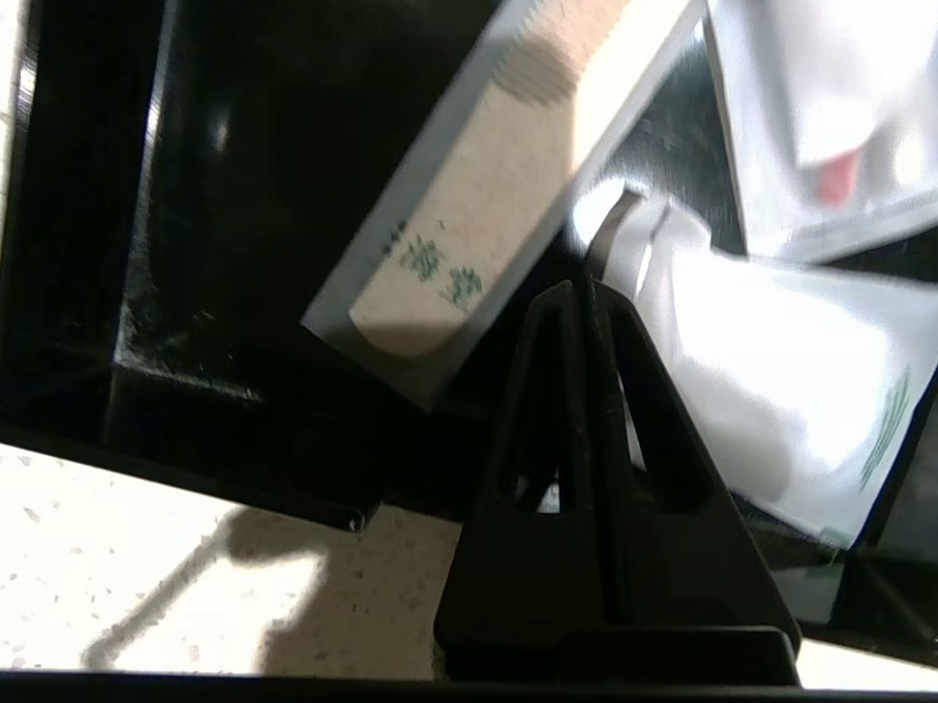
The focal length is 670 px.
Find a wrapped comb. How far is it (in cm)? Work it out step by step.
Position in the image: (492, 186)
Edges: (441, 101), (572, 193)
Size in the image = √((572 - 441)² + (193 - 101)²) = 160 px
True size ≈ 3.6 cm
Depth = focal length × true size / size in the image = 670 × 3.6 / 160 = 15.1 cm
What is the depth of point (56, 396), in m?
0.14
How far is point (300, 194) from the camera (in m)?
0.16
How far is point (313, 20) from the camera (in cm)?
15.6
